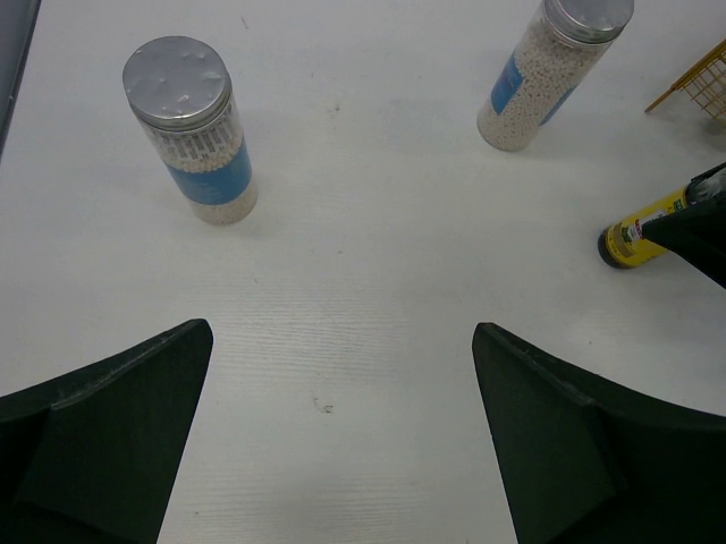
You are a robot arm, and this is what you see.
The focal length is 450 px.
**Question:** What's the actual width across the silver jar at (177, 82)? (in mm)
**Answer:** Around 53 mm across.

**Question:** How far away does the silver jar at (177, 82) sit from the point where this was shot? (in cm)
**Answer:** Around 24.3 cm.

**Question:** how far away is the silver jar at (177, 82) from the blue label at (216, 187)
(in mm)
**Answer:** Around 84 mm, point to point.

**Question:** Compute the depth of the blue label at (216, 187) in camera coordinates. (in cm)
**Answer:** 31.4 cm.

